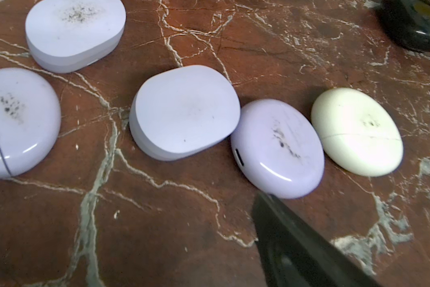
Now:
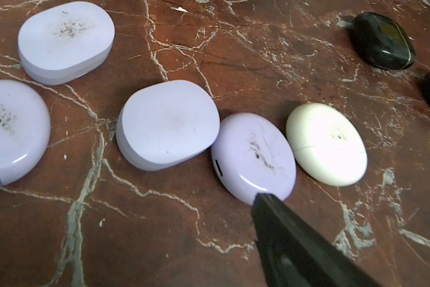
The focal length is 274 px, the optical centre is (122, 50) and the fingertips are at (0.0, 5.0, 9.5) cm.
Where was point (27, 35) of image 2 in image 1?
[34, 21]
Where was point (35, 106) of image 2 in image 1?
[44, 94]
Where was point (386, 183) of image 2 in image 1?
[423, 173]
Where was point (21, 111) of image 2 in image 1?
[30, 100]
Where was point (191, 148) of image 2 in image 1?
[210, 136]
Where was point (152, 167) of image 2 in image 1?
[169, 157]
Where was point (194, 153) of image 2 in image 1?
[212, 142]
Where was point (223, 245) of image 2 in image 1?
[246, 238]
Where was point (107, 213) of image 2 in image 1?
[121, 205]
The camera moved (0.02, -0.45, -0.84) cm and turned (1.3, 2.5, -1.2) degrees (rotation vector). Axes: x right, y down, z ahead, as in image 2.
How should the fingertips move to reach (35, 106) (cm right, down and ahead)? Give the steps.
Match in image 1: (44, 94)
Lens distortion: small
Corrected for the turn = (44, 94) rotated by (-1.3, -2.5, 1.2) degrees = (30, 99)
Parallax in y = 99 - 106 = -7 px, too small to triangulate
Depth by eye ≈ 14.2 cm
Right of the camera ≈ -4.5 cm
Down from the camera ≈ 2.7 cm
Offset = (right, down, depth) - fingertips = (-4.5, 2.7, 14.2) - (0.0, 5.0, 9.5) = (-4.5, -2.3, 4.7) cm
Would the fingertips close on that exact spot? no
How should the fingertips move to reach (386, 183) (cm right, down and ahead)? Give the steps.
Match in image 1: (423, 173)
Lens distortion: small
Corrected for the turn = (423, 173) rotated by (-1.3, -2.5, 1.2) degrees = (398, 181)
Parallax in x = 398 - 386 = 12 px
Pixels from centre = 398 - 122 = 276 px
Depth = (focal length × move right - pixels from centre × move ahead) / parallax = (274 × 0.02 - 276 × (-0.84)) / 12 = (5.48 - (-231.84)) / 12 = 237.32 / 12 = 19.8 cm
Right of the camera ≈ 19.1 cm
Down from the camera ≈ 9.0 cm
Offset = (right, down, depth) - fingertips = (19.1, 9.0, 19.8) - (0.0, 5.0, 9.5) = (19.1, 4.0, 10.3) cm
Would the fingertips close on that exact spot? no
